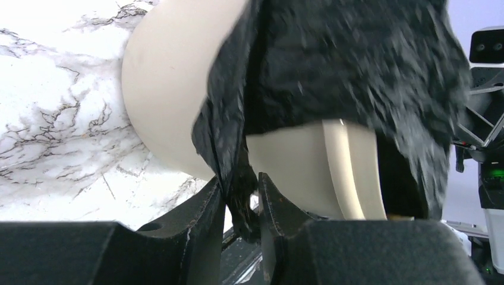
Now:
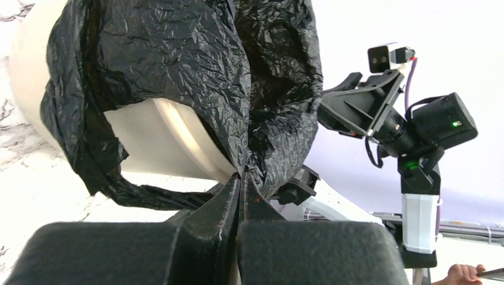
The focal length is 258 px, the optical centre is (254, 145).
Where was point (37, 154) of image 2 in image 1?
[130, 157]
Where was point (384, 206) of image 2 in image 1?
[460, 214]
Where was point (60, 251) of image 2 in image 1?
on the gripper
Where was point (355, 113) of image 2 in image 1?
[470, 118]
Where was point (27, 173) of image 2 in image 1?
[122, 176]
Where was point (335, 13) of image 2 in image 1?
out of view
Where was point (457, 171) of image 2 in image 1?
out of view
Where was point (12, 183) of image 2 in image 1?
[110, 186]
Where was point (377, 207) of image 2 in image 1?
[451, 214]
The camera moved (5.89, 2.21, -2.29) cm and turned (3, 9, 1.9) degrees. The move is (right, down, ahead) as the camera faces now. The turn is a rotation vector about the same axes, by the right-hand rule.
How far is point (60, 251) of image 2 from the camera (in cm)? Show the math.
Match in image 1: it moves with the camera, so can't triangulate
Estimated depth ≈ 3.1 cm
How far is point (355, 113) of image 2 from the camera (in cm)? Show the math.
Match in image 1: (470, 118)
Lens distortion: small
Without the rotation = (470, 118) rotated by (-3, -9, -1.9) degrees = (407, 128)
Shift in x = 407 - 355 = 52 px
Pixels from centre = 407 - 254 = 153 px
Depth = (focal length * move right - pixels from centre * move ahead) / shift = (258 * 5.89 - 153 * (-2.29)) / 52 = (1519.62 - (-350.37)) / 52 = 1869.99 / 52 = 36.0 cm
